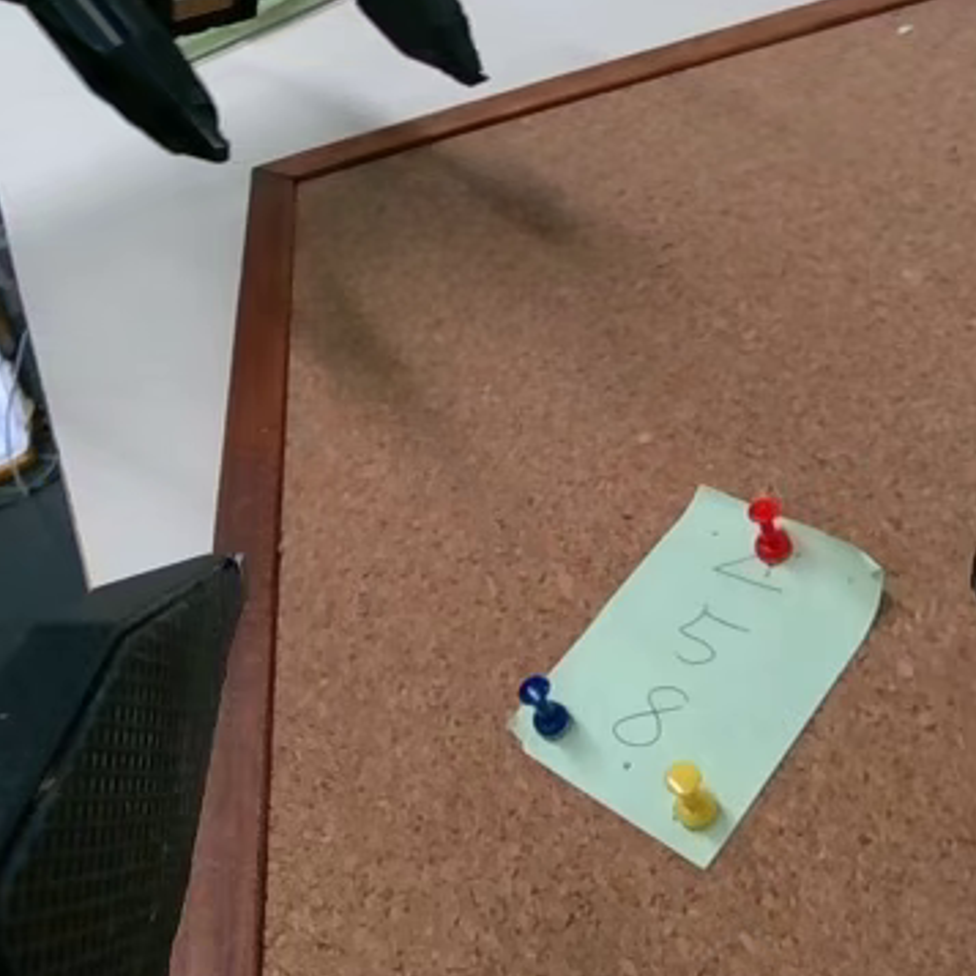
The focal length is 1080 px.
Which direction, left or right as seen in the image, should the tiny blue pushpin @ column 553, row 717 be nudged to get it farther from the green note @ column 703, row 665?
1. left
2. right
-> 1
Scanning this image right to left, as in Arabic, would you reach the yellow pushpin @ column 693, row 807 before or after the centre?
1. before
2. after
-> 1
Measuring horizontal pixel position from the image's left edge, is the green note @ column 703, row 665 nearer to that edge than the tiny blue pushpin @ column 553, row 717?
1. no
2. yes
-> 1
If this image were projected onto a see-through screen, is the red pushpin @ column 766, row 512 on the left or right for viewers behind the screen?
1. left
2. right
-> 1
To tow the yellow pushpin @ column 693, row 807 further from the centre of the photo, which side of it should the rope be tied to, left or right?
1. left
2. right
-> 2
